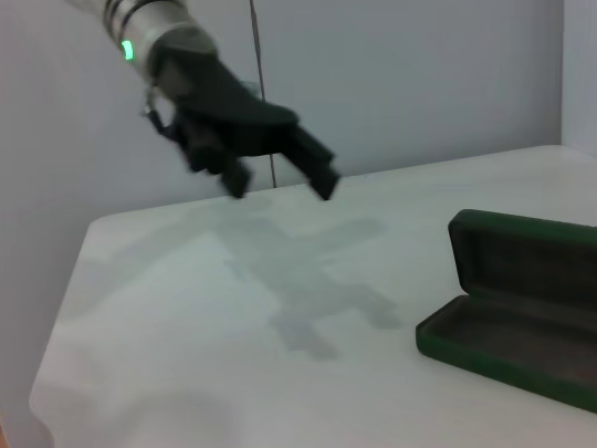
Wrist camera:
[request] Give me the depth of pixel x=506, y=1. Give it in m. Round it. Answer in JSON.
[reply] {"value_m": 0.82}
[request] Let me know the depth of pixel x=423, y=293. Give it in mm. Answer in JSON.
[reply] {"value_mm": 517}
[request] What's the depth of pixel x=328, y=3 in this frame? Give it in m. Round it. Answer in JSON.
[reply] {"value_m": 0.77}
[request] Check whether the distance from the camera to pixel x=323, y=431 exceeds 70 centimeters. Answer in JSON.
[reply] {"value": false}
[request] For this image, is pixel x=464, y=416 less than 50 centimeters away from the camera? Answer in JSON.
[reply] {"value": true}
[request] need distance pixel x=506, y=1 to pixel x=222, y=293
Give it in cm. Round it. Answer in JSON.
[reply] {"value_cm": 53}
